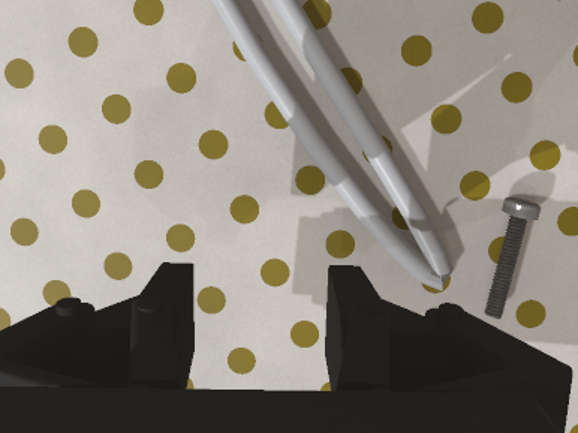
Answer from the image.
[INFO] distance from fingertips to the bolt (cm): 7.3
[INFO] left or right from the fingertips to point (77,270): left
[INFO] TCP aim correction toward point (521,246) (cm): right by 7.4, up by 0.3
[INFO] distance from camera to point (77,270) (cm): 18.2
